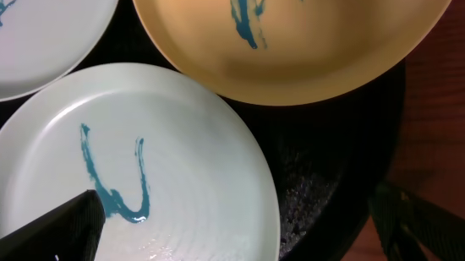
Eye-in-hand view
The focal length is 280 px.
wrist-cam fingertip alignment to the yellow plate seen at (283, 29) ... 32 mm to the right; 45 mm up.
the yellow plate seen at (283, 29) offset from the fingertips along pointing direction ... 100 mm.
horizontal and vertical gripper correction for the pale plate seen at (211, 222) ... 11 mm to the left; 65 mm down.
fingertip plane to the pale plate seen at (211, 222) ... 54 mm.
